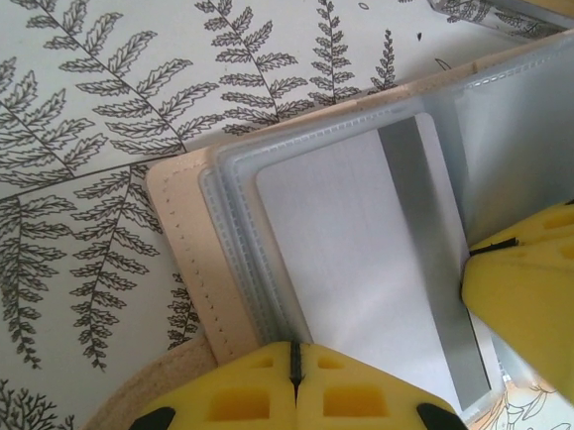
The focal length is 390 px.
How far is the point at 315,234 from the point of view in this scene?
0.312 feet

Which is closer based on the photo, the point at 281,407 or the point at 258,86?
the point at 281,407

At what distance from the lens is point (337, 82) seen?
108mm

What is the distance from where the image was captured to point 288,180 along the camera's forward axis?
9.3 cm

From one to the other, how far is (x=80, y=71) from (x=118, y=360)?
0.211ft

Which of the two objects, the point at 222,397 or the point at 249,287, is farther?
the point at 249,287

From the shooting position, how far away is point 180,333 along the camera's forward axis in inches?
3.57

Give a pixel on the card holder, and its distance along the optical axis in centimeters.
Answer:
(179, 261), 8.8 centimeters

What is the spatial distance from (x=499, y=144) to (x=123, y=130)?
0.356ft

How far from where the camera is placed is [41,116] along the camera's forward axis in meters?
0.081

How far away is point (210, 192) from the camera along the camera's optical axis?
0.088 m

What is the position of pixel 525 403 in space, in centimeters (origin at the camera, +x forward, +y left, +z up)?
(13.3, -8.4, -6.6)

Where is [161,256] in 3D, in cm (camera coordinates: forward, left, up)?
(9.0, 2.9, -1.0)

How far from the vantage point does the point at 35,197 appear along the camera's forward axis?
0.081 metres

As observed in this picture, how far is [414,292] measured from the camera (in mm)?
105

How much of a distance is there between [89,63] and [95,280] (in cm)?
4.8

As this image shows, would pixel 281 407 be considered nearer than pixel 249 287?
Yes

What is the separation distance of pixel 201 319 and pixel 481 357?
8.4 centimetres
